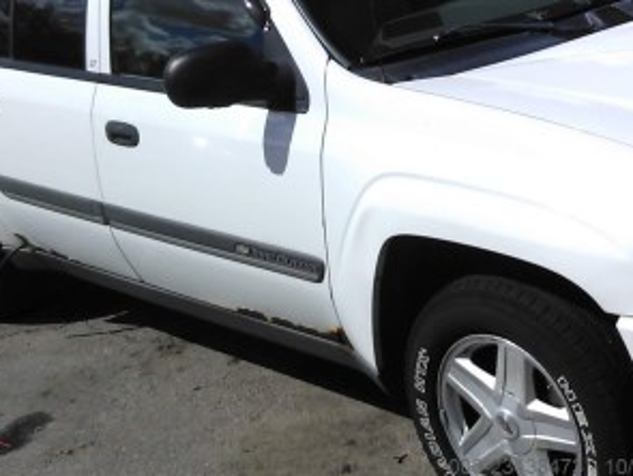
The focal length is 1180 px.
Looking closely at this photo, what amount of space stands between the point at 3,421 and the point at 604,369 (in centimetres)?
273

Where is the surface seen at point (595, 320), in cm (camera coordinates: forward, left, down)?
(275, -66, 20)

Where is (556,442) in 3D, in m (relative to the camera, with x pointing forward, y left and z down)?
(2.97, -0.61, 0.52)

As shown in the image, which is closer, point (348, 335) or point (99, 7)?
point (348, 335)

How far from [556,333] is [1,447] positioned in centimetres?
246

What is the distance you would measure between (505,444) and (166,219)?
1447mm

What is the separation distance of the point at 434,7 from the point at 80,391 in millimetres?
2193

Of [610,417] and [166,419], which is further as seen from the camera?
[166,419]

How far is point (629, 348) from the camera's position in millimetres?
2648

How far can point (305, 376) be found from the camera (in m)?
4.57

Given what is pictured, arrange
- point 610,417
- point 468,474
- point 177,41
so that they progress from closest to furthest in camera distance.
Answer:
point 610,417 < point 468,474 < point 177,41

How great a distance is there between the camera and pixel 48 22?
4.48 meters

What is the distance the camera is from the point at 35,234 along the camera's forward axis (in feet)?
16.2

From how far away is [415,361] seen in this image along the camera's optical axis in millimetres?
3226

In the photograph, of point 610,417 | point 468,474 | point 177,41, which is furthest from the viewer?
point 177,41

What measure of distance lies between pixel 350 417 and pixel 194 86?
1.47m

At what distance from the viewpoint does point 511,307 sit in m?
2.86

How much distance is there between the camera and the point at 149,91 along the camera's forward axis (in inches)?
155

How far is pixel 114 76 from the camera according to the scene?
13.4ft

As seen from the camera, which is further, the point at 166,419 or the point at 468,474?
the point at 166,419

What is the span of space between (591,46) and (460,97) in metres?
0.58

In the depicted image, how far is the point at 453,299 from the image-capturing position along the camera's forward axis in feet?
9.95

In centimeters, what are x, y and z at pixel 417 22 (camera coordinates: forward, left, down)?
(354, -30, -65)
